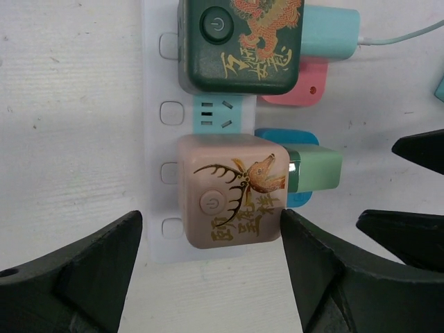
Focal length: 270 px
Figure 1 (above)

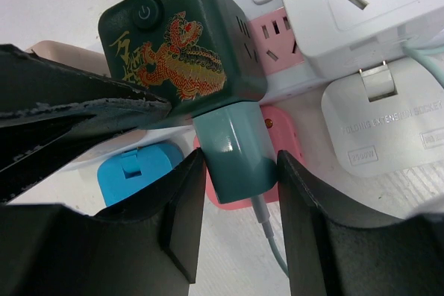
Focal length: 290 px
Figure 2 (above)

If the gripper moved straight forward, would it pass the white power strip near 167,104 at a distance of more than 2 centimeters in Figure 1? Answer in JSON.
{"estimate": true}
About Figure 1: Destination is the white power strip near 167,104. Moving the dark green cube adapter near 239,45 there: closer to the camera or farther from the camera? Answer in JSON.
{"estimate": "farther"}
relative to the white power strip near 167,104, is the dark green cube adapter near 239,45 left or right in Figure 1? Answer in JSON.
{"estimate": "right"}
